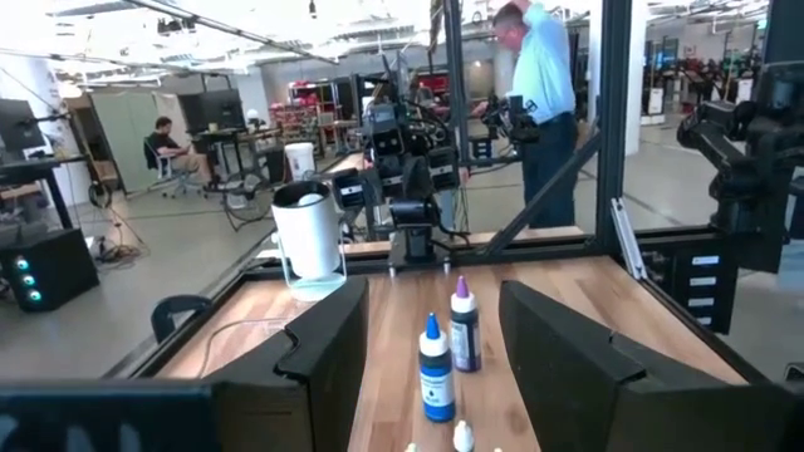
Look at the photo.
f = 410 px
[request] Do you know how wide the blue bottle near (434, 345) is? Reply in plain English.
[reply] The width across the blue bottle near (434, 345) works out to 3.2 centimetres.
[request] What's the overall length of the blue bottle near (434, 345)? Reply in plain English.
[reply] Taking its longest dimension, the blue bottle near (434, 345) measures about 11.5 centimetres.
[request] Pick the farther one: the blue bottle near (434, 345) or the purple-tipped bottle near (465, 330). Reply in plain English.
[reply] Of the blue bottle near (434, 345) and the purple-tipped bottle near (465, 330), the one with the larger depth is the purple-tipped bottle.
